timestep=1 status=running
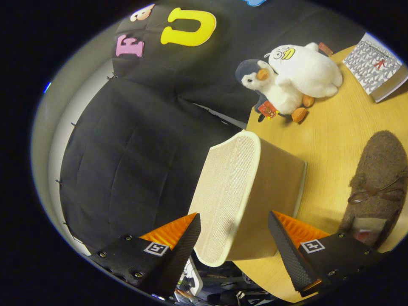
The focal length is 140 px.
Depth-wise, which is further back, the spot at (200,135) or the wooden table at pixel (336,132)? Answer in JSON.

{"value": "spot at (200,135)"}

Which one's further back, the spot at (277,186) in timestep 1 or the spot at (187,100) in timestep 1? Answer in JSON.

{"value": "spot at (187,100) in timestep 1"}

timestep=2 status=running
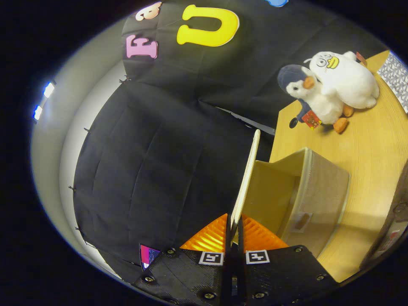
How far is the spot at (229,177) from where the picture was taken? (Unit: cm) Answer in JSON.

{"value_cm": 90.9}

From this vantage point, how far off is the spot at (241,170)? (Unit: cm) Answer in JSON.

{"value_cm": 91.7}

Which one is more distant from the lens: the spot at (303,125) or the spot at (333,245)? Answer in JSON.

{"value": "spot at (303,125)"}

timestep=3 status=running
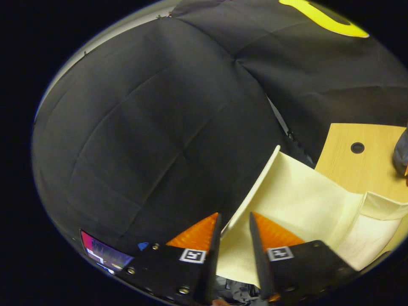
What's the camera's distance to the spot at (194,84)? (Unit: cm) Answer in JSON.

{"value_cm": 55.8}

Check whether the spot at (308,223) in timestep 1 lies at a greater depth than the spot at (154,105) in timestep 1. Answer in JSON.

{"value": false}

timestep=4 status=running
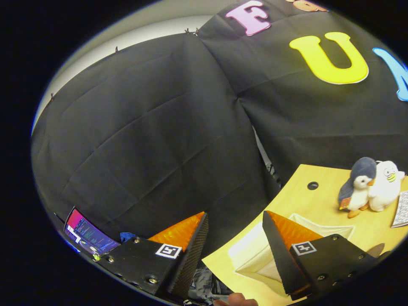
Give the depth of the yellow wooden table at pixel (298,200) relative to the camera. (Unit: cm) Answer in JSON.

{"value_cm": 46.6}

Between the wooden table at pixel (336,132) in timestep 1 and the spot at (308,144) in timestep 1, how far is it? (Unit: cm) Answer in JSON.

{"value_cm": 8.4}

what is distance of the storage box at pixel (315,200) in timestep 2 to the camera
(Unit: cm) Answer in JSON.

{"value_cm": 14.0}

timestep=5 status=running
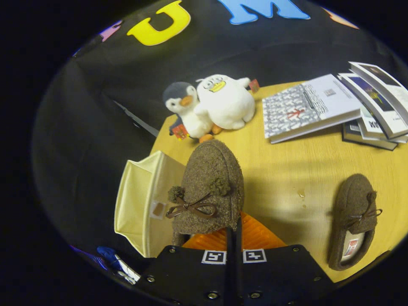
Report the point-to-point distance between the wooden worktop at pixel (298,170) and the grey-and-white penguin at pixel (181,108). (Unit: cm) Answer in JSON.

{"value_cm": 34.9}

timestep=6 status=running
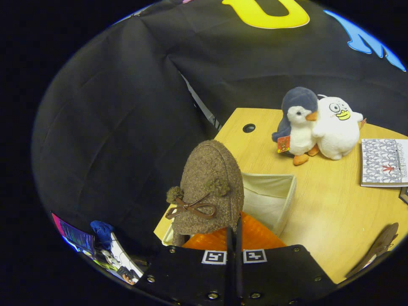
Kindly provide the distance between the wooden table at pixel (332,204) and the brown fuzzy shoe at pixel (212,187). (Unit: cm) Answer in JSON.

{"value_cm": 34.0}

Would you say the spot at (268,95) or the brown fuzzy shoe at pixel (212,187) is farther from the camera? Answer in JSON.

{"value": "spot at (268,95)"}

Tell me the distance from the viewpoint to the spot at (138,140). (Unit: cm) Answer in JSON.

{"value_cm": 73.9}

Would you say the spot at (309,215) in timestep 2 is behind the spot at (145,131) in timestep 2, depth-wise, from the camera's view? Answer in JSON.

{"value": false}

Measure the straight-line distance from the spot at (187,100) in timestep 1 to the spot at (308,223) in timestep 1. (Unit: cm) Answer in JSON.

{"value_cm": 110.3}

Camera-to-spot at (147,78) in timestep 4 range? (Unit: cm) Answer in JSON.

{"value_cm": 65.9}

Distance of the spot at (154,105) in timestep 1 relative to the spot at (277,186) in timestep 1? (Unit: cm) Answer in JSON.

{"value_cm": 105.7}

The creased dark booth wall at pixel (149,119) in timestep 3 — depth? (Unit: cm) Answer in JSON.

{"value_cm": 53.2}

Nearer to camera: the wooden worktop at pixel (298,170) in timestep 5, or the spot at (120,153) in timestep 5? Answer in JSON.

{"value": "wooden worktop at pixel (298,170) in timestep 5"}

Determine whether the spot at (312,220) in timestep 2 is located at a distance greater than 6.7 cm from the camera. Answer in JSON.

{"value": true}

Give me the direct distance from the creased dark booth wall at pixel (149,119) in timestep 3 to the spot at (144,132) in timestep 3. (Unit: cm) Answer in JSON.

{"value_cm": 6.5}

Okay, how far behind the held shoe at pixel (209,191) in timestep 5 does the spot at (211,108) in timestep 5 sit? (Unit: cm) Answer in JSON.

{"value_cm": 24.2}

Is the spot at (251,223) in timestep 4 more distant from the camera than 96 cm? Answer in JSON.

{"value": false}

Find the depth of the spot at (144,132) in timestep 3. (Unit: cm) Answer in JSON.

{"value_cm": 53.3}

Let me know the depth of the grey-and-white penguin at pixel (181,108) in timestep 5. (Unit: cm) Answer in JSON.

{"value_cm": 37.2}

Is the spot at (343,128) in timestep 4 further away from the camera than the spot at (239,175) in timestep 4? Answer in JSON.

{"value": false}

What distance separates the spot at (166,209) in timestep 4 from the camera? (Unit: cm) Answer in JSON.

{"value_cm": 74.3}

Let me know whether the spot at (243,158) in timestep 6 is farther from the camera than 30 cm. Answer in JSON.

{"value": true}

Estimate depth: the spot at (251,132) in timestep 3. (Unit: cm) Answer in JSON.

{"value_cm": 65.9}

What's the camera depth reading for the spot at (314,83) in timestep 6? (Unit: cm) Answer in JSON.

{"value_cm": 35.5}

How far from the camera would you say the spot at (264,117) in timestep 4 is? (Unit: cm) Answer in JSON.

{"value_cm": 77.2}

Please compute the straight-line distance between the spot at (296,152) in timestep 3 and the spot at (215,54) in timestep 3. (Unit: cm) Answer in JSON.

{"value_cm": 85.0}

